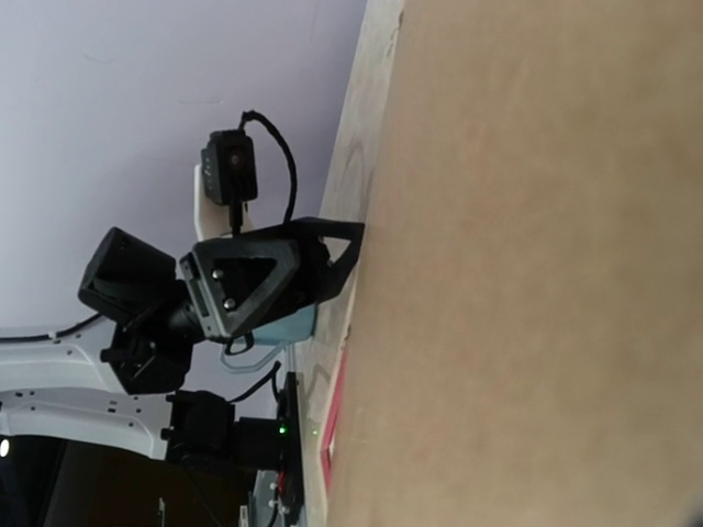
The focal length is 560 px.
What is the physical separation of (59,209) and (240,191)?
1.402ft

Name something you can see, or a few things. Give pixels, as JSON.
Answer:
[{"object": "board", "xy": [527, 264]}]

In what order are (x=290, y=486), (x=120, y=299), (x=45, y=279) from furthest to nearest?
1. (x=45, y=279)
2. (x=290, y=486)
3. (x=120, y=299)

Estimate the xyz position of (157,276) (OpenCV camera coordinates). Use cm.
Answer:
(-15.0, 1.0, 43.2)

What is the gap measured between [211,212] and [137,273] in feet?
0.261

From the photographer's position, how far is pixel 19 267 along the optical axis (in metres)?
0.742

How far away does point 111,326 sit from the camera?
19.37 inches

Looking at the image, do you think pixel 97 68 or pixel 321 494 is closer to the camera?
pixel 321 494

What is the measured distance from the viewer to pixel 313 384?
0.564 meters

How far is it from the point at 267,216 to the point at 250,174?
320 mm

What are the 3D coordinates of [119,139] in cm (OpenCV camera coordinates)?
(-28.0, -15.3, 65.5)

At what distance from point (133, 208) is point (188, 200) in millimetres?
76

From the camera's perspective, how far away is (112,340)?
1.555 feet

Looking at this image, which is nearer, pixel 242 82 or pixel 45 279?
pixel 242 82

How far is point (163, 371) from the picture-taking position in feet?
1.548

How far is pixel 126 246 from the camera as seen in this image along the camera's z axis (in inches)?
16.43

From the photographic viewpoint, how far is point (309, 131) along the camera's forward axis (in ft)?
2.218

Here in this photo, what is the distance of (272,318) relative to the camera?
0.383m
